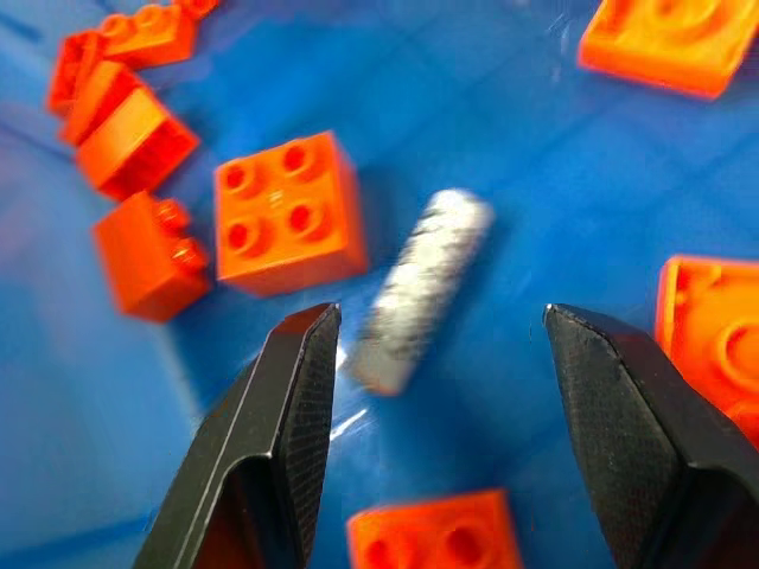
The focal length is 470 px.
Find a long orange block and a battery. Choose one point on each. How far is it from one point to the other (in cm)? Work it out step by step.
Long orange block: at (288, 208), depth ≈ 11.8 cm
Battery: at (420, 287), depth ≈ 11.3 cm
Offset in the image plane ≈ 3.8 cm
Depth offset = 11.8 - 11.3 = 0.5 cm
Straight-line distance = sqrt(offset in the image plane^2 + depth offset^2) = sqrt(3.8^2 + 0.5^2) = 3.8 cm
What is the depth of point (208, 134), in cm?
16.7
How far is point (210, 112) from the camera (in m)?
0.171
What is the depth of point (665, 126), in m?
0.119
